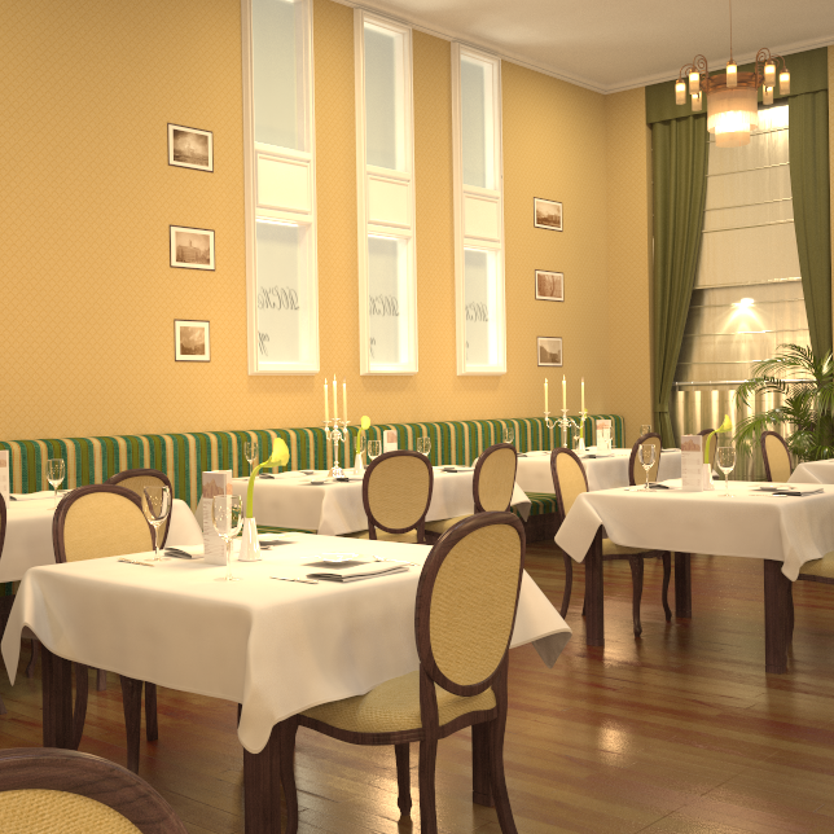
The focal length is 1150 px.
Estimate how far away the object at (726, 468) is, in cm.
537.3
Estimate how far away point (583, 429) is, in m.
9.369
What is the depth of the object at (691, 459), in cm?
571.6
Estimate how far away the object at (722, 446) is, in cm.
573.8
